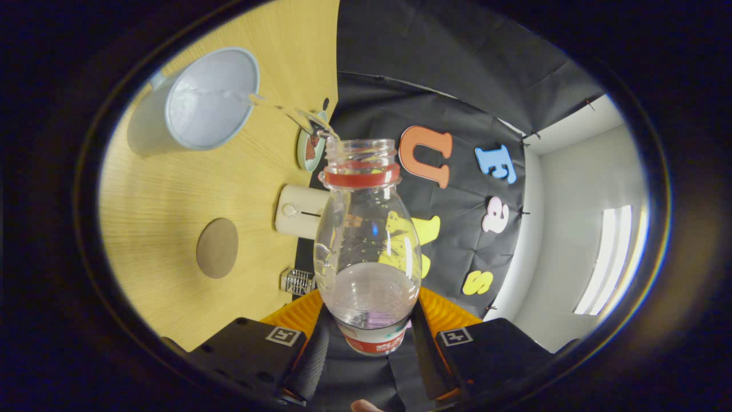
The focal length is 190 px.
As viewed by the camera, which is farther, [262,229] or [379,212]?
[262,229]

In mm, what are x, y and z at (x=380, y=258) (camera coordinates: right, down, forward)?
(4, 24, 85)

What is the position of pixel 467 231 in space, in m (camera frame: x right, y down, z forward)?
(0.534, 0.117, 0.950)

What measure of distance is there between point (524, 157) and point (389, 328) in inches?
70.82

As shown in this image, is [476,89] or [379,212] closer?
[379,212]

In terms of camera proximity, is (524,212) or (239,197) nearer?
(239,197)

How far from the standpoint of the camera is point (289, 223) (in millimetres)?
396

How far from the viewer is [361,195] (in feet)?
0.269

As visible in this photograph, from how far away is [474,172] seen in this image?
3.161ft

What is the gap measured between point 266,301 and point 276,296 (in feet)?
0.248

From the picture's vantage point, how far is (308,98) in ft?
1.345

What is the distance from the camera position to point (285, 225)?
399 mm

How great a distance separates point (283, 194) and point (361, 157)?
386mm

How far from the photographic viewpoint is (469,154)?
3.132 ft

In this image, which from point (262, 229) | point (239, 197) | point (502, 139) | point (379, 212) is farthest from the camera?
point (502, 139)

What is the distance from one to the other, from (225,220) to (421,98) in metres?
1.091

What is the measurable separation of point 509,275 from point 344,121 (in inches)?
67.07

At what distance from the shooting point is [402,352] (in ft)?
2.868

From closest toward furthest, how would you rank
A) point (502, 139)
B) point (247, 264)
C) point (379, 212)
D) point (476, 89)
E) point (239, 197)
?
point (379, 212) < point (239, 197) < point (247, 264) < point (476, 89) < point (502, 139)

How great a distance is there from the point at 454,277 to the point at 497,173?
0.817 metres

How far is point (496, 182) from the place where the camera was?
1019 mm

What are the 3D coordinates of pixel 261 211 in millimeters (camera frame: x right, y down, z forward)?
(-245, -5, 365)

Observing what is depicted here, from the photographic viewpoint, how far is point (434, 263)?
0.900 m
